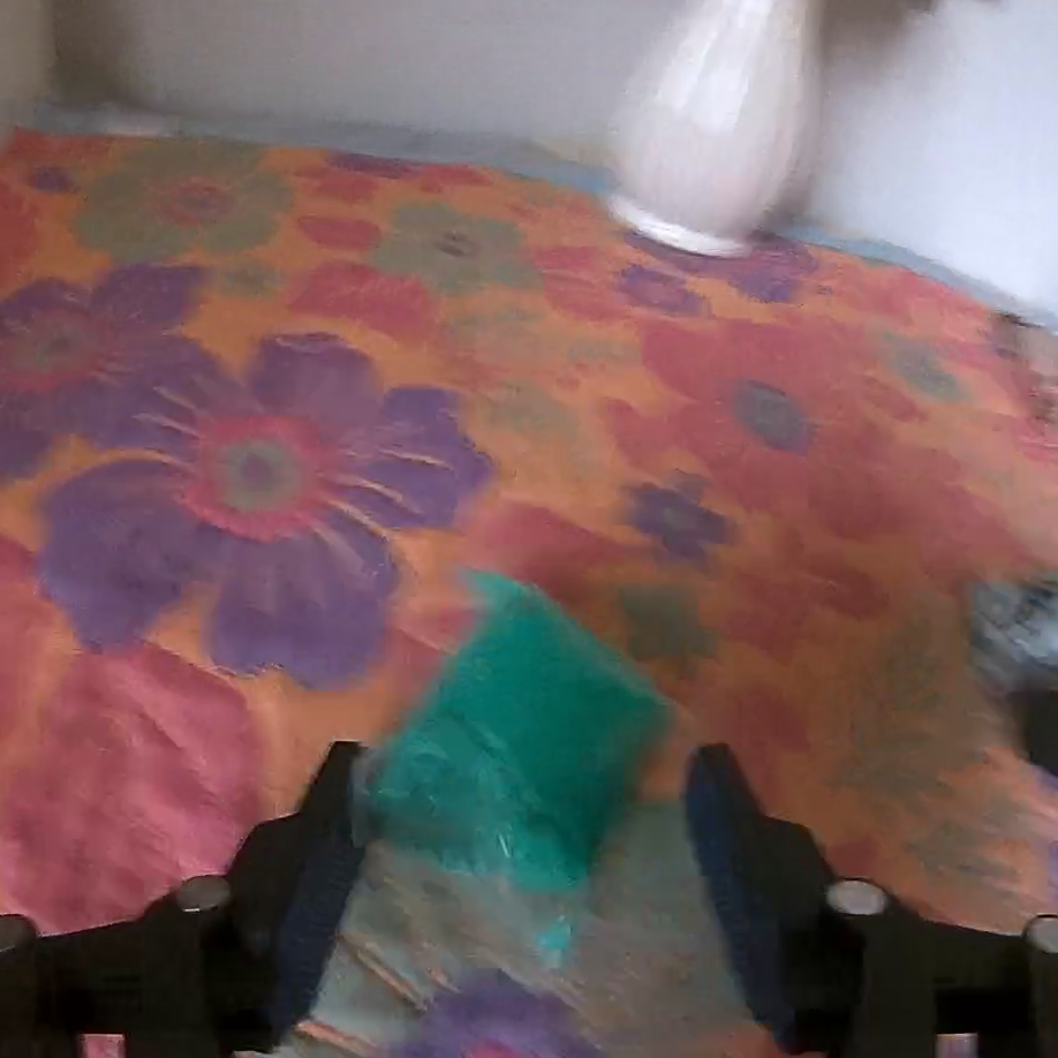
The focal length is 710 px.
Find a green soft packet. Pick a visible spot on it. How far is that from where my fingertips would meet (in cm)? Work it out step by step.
Where the fingertips would meet: pixel (522, 760), depth ≈ 13.1 cm
Green soft packet: pixel (520, 741), depth ≈ 11.5 cm
Forward = object depth - fingertip depth = 11.5 - 13.1 = -1.6 cm
Right of the fingertips ≈ 0.0 cm
Down from the fingertips ≈ -0.7 cm
Straight-line distance = sqrt(forward^2 + right^2 + down^2) = sqrt((-1.6)^2 + 0.0^2 + (-0.7)^2) = 1.7 cm
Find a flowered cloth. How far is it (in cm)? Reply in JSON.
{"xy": [93, 635], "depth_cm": 12.7}
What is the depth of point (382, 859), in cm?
11.5
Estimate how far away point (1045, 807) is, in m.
0.15
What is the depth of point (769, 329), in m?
0.26
